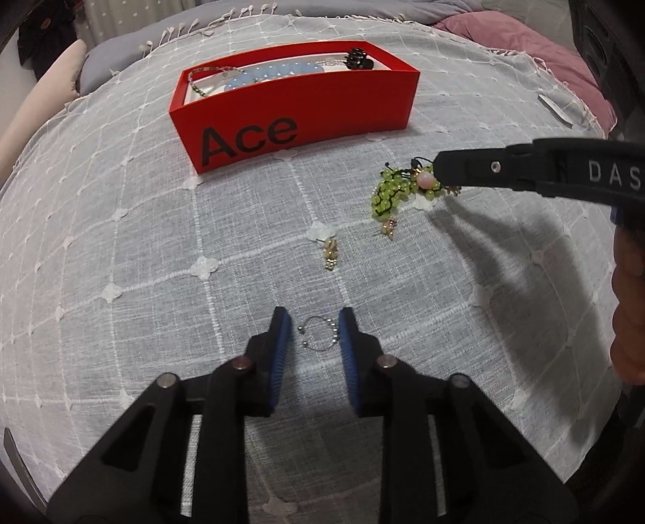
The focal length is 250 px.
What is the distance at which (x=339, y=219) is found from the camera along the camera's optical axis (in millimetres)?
146

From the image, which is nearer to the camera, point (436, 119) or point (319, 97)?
point (319, 97)

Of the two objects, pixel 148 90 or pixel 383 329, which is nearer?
pixel 383 329

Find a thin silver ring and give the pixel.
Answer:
(319, 335)

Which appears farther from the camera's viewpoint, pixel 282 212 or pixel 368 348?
pixel 282 212

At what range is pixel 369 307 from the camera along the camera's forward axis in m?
0.121

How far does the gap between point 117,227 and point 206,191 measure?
8.1 centimetres

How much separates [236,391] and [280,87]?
157mm

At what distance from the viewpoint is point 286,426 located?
9.5cm

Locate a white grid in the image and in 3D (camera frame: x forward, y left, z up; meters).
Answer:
(161,262), at (0.135, 0.094, -0.005)

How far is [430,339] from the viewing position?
0.111m

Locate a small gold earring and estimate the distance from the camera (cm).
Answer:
(331, 254), 13.5 cm

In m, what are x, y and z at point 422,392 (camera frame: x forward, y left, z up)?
(0.061, -0.033, -0.042)

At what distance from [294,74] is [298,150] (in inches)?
2.77

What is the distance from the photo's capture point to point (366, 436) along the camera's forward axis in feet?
0.299

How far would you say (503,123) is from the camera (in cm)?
20.2

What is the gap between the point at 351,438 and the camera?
0.091 meters

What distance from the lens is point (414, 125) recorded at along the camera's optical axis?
0.615 feet

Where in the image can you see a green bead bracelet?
[393, 192]

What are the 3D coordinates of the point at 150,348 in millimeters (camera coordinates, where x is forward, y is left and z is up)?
(111, 90, -53)

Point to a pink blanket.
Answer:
(532,53)

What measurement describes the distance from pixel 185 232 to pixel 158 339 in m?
0.068
